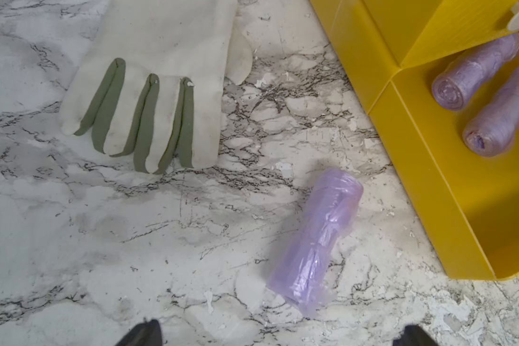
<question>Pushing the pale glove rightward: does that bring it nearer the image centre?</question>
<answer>yes</answer>
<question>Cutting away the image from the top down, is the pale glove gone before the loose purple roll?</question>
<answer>yes</answer>
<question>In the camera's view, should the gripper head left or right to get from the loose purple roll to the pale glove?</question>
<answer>left</answer>
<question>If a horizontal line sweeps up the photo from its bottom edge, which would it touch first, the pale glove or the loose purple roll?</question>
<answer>the loose purple roll</answer>
